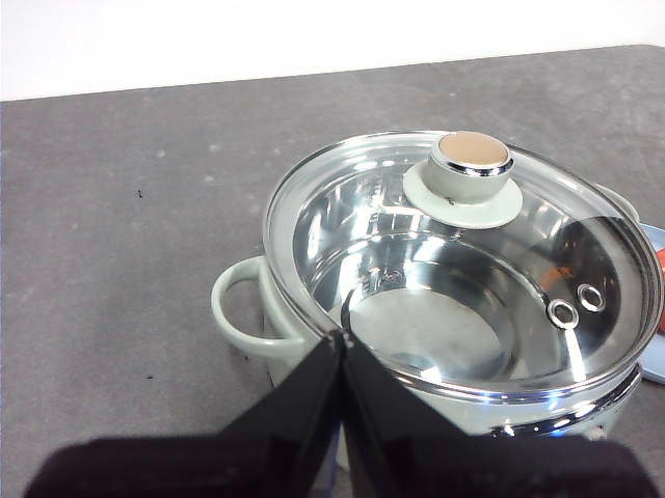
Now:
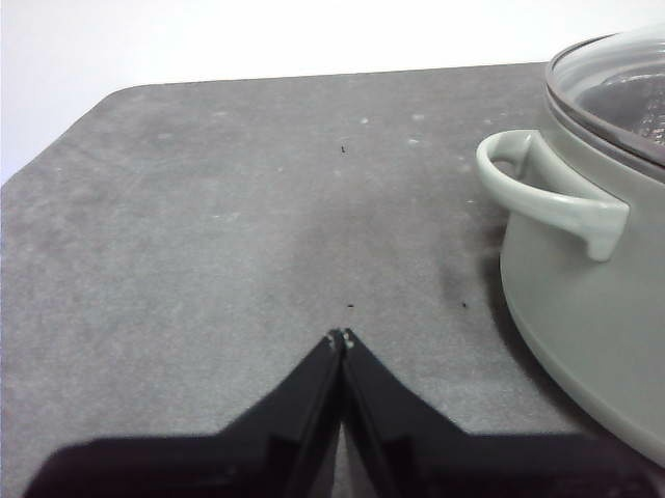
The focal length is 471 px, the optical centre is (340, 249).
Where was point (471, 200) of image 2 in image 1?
[257, 246]
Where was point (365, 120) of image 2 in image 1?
[161, 154]
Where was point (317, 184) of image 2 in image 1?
[114, 241]
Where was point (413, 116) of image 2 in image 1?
[209, 146]
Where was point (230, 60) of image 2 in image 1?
[5, 81]
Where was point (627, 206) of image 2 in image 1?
[302, 341]
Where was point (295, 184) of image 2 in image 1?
[92, 243]
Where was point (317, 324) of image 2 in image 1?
[119, 402]
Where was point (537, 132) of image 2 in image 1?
[260, 260]
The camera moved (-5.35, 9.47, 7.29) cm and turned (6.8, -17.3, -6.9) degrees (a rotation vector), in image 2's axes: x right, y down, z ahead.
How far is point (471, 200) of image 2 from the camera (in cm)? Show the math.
Match in image 1: (257, 246)
Lens distortion: small
With the camera's turn undone = (257, 246) rotated by (-6.8, 17.3, 6.9) degrees = (398, 301)
Shift in y = 301 - 200 = 101 px
Pixels from centre = 301 - 249 = 52 px
Depth = (focal length × move down - pixels from centre × move ahead) / shift = (471 × 9.47 - 52 × 7.29) / 101 = (4460.37 - 379.08) / 101 = 4081.29 / 101 = 40.4 cm
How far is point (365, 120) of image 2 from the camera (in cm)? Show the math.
Match in image 1: (161, 154)
Lens distortion: small
With the camera's turn undone = (161, 154) rotated by (-6.8, 17.3, 6.9) degrees = (321, 204)
Shift in y = 204 - 120 = 84 px
Pixels from centre = 204 - 249 = -45 px
Depth = (focal length × move down - pixels from centre × move ahead) / shift = (471 × 9.47 - (-45) × 7.29) / 84 = (4460.37 - (-328.05)) / 84 = 4788.42 / 84 = 57.0 cm
